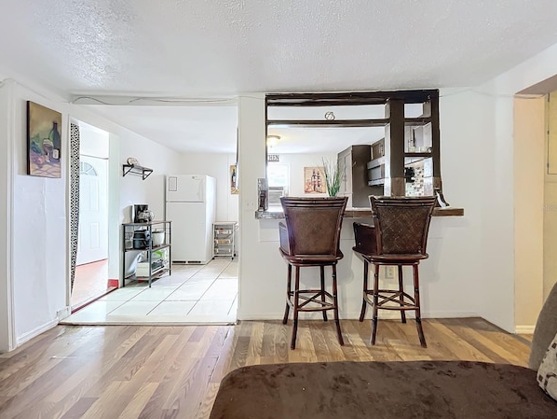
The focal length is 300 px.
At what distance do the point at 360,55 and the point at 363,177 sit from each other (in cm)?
303

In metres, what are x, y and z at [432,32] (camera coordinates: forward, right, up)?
(1.77, 0.90, 1.04)

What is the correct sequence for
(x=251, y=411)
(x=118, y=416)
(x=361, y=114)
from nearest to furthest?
(x=251, y=411), (x=118, y=416), (x=361, y=114)

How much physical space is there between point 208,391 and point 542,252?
8.83 ft

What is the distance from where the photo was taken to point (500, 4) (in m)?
1.52

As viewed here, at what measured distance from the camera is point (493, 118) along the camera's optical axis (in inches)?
102

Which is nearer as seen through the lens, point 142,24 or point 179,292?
point 142,24

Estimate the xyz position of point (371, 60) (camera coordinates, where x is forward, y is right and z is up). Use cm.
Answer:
(212, 65, 105)

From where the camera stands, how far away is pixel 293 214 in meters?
2.19

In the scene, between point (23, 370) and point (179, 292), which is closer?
point (23, 370)

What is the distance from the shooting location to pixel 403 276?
9.09 ft

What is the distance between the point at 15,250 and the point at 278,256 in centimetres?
203

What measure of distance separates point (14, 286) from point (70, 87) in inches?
65.5

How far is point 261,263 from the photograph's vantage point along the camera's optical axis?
110 inches

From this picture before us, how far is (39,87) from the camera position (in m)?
2.51

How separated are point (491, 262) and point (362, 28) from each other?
2.21 meters

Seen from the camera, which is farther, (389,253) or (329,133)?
(329,133)

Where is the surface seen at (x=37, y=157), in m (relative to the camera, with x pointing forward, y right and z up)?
(2.45, -1.94, 0.42)

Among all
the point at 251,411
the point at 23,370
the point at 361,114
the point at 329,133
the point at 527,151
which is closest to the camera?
the point at 251,411

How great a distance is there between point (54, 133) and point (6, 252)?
3.46 feet

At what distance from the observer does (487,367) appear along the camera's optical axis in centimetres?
105

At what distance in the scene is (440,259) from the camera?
2.76 metres

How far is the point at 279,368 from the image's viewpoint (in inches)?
42.0
